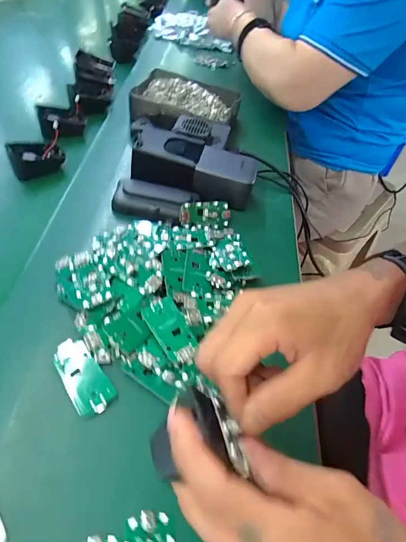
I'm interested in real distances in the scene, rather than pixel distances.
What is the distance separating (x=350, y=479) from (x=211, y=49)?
0.869 meters

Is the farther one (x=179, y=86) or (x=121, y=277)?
(x=179, y=86)

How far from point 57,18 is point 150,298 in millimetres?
1041

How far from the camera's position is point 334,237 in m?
0.833

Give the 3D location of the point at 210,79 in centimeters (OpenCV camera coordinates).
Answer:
(1.6, -42.2, 76.6)

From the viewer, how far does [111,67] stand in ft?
2.176

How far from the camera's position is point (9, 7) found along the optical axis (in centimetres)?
85.0

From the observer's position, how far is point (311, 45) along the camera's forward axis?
54.4cm

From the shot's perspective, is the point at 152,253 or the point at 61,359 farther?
the point at 152,253

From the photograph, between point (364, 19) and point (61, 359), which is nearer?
point (61, 359)

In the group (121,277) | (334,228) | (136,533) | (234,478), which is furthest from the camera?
(334,228)

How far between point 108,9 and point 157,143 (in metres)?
2.352

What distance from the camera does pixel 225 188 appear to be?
1.470 ft

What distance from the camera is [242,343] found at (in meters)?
0.213

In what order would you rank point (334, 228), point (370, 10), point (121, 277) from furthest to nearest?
point (334, 228) → point (370, 10) → point (121, 277)

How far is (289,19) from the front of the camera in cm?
67.3

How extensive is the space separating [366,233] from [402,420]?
0.531 metres

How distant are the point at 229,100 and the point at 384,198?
554 millimetres

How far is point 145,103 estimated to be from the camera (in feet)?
1.759

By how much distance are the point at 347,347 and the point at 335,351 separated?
0.010 metres

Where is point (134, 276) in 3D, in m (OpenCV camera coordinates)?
(-0.069, 0.004, 0.365)

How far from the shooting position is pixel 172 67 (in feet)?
2.504

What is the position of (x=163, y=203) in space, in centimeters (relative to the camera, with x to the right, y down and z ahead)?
(-4.8, -8.3, 43.1)
